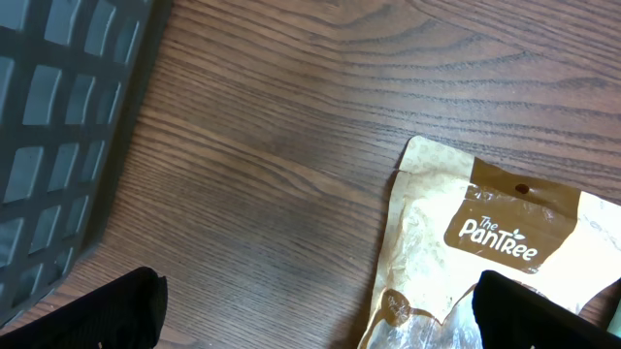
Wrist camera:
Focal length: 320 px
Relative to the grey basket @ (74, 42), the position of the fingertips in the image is lower.
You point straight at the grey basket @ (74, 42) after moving 108 mm to the left and 64 mm up.
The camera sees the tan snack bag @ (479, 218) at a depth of 205 mm.
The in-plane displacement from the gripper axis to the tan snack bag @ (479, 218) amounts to 110 mm to the right and 43 mm down.
